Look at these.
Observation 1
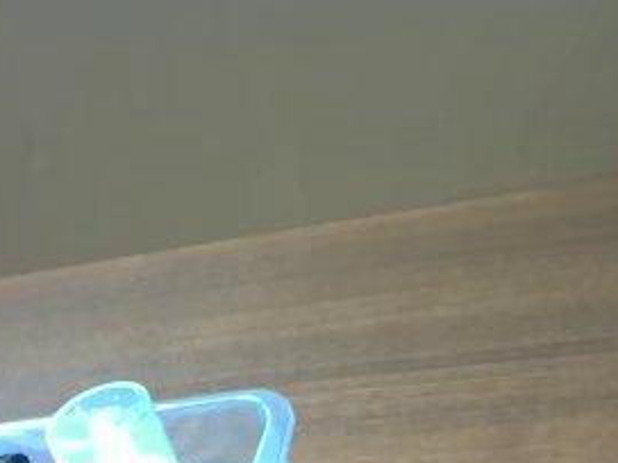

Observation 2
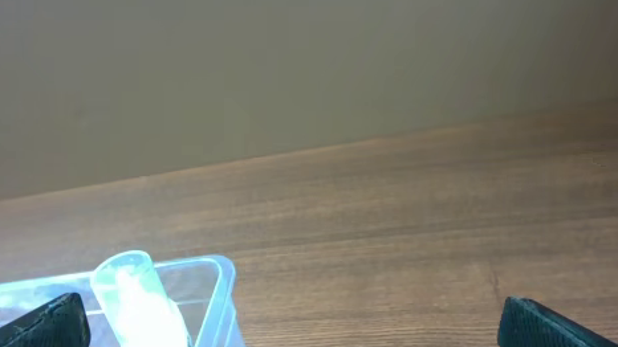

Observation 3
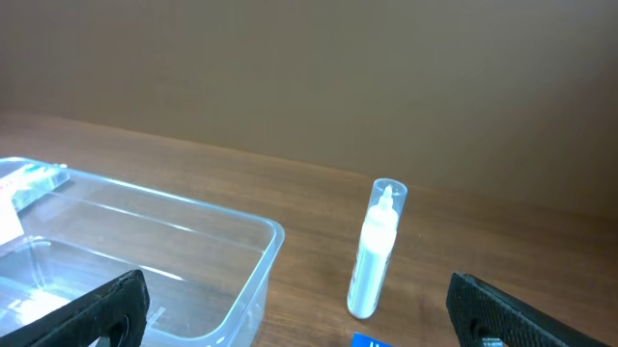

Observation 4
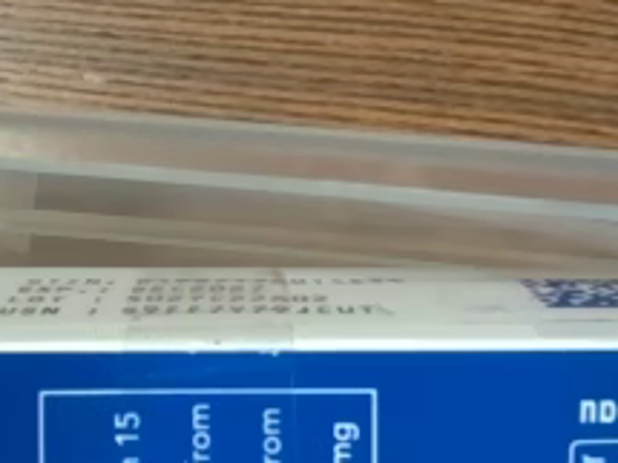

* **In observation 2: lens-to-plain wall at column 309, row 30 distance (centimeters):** 54
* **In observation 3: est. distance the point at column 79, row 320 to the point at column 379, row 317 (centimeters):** 30
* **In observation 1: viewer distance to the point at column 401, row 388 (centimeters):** 42
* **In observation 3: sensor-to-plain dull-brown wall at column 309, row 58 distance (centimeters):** 55
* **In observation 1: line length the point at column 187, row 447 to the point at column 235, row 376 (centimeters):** 19
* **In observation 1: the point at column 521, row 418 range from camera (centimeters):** 36
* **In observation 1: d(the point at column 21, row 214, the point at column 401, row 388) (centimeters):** 46
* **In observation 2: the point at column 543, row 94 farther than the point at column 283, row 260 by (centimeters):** 14
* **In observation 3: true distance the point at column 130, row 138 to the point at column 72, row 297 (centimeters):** 44
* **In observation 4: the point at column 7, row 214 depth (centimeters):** 18
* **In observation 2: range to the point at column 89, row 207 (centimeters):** 63
